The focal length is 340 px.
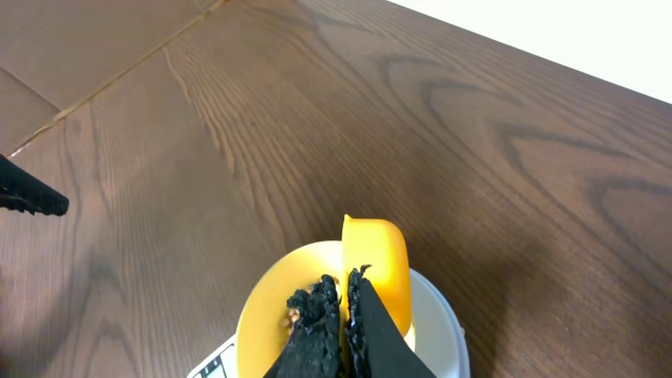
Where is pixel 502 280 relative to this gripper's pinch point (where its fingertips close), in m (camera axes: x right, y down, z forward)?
(0.132, 0.038, 0.168)

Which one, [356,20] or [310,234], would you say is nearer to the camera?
[310,234]

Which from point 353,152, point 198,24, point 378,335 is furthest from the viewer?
point 198,24

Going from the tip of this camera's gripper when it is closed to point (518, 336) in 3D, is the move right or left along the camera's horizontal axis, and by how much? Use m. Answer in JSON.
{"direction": "right", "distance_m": 0.132}

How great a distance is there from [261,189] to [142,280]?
0.18 metres

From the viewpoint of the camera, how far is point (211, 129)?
1.696ft

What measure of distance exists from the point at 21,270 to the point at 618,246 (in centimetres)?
71.4

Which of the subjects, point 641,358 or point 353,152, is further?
point 353,152

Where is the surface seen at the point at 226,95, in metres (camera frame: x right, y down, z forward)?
(-0.174, -0.150, 0.556)

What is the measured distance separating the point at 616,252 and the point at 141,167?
585 millimetres

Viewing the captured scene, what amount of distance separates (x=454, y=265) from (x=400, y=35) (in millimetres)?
342

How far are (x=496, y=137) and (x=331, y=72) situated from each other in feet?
0.82

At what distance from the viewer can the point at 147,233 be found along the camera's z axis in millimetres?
439

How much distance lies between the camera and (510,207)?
29.2 cm

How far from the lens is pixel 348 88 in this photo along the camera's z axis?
455 millimetres

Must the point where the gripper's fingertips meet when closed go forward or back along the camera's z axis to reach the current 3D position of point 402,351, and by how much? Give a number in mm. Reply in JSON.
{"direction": "back", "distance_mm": 34}

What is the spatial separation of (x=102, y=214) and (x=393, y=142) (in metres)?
0.43

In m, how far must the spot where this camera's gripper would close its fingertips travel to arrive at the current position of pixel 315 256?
0.15

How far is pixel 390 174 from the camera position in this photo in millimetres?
355

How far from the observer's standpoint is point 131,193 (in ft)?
1.64

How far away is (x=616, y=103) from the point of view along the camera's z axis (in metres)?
0.31

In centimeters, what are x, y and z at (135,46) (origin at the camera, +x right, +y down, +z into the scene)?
(-43.2, -30.8, 74.2)

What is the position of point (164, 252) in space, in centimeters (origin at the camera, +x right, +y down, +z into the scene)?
(-20.4, 7.9, 41.0)

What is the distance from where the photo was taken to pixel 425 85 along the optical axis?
1.336 feet

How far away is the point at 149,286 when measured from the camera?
1.278ft

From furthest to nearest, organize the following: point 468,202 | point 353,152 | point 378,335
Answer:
point 353,152
point 468,202
point 378,335

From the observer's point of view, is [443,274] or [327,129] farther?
[327,129]
